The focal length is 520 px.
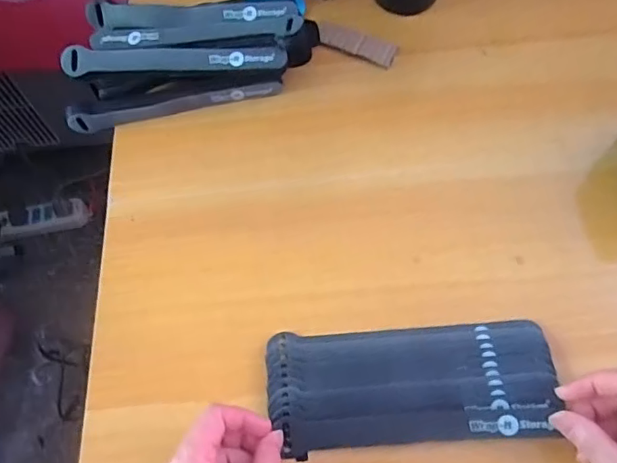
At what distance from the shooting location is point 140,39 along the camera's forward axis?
49.9cm

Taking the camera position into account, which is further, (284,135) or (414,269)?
(284,135)

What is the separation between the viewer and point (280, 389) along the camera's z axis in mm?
366

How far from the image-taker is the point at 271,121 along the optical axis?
505 mm

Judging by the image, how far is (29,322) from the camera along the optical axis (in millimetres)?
922

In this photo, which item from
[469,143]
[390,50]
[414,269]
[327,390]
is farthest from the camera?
[390,50]

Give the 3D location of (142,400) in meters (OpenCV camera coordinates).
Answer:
(-0.123, 0.125, 0.384)

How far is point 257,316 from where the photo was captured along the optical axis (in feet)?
1.346

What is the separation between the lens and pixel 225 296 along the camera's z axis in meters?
0.421

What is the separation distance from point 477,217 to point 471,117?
0.359 feet

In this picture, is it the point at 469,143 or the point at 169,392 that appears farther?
the point at 469,143

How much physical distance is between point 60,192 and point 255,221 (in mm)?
804

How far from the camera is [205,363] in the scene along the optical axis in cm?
39.8

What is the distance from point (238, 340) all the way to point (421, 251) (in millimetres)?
160

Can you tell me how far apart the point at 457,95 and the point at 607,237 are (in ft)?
0.613

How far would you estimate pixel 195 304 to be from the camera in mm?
419

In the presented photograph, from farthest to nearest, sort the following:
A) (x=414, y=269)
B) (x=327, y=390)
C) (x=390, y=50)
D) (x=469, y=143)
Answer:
(x=390, y=50), (x=469, y=143), (x=414, y=269), (x=327, y=390)

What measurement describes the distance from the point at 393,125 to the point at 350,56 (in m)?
0.100

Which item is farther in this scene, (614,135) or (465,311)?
(614,135)

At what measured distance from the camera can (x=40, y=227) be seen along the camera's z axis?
1033 mm

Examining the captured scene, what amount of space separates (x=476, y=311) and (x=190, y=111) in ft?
1.073

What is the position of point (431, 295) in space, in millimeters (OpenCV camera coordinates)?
(94, 49, 398)

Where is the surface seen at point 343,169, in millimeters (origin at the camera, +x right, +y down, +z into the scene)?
(31, -55, 464)
